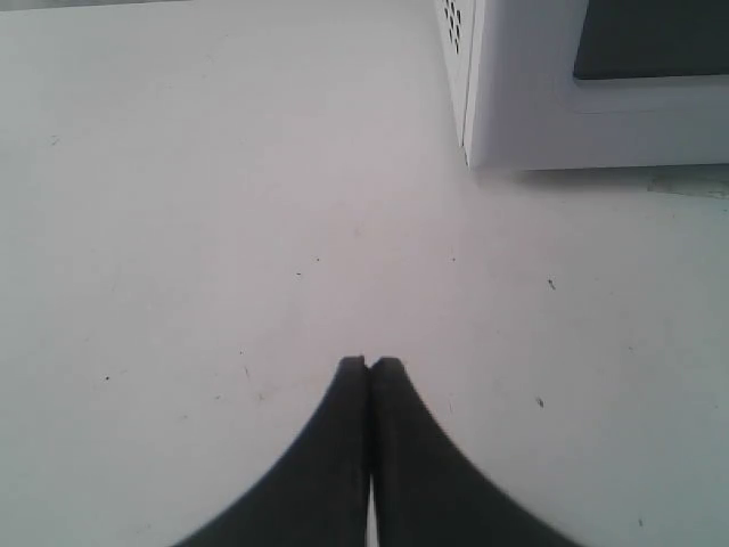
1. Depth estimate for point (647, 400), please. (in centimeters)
about 25.8 centimeters
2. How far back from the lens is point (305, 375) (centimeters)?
about 27.7 centimeters
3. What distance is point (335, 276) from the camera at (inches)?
about 12.9 inches
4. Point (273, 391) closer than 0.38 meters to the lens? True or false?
true
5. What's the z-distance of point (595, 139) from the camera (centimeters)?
about 33.9 centimeters
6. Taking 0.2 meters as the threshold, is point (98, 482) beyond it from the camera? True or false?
true
